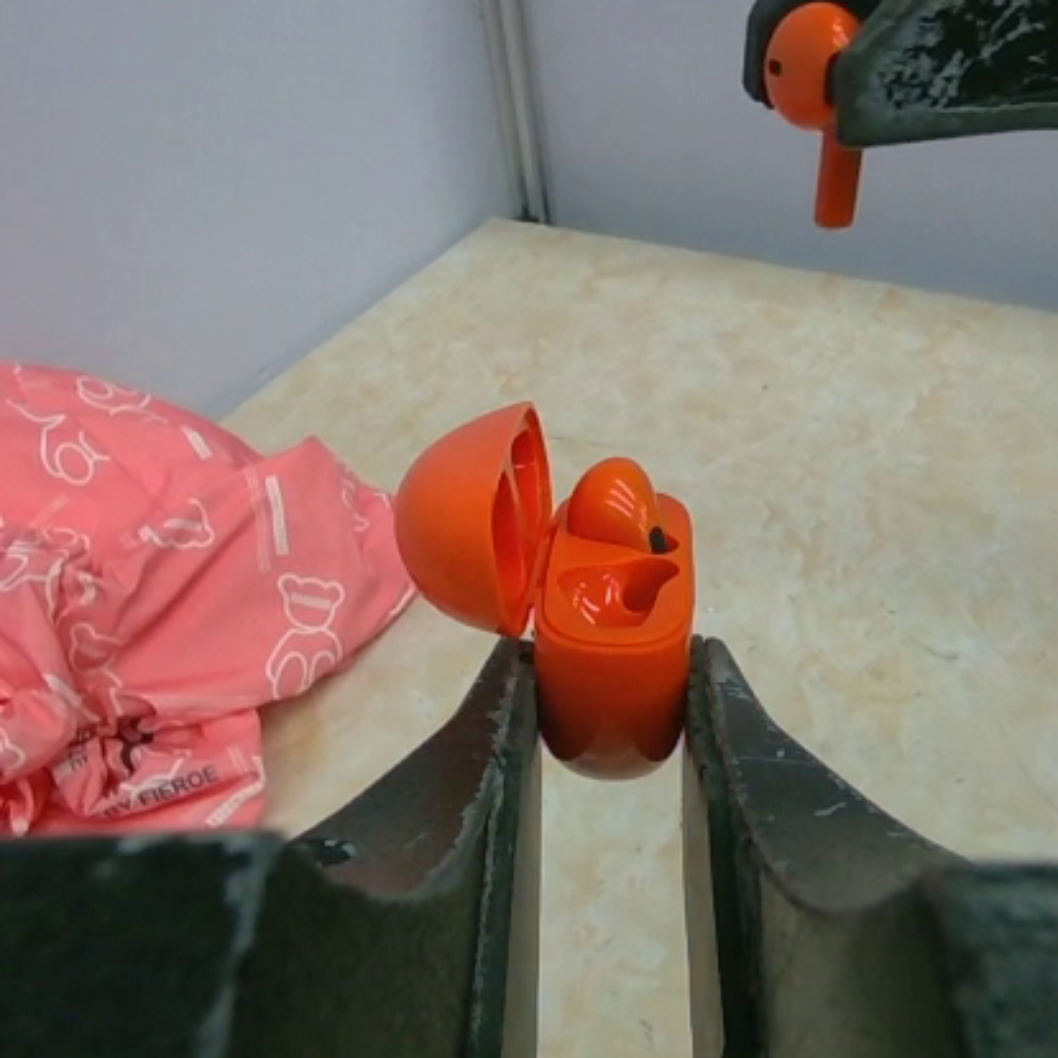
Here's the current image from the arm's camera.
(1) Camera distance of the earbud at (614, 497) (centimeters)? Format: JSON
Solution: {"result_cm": 14}
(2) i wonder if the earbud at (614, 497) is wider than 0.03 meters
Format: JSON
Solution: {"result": false}
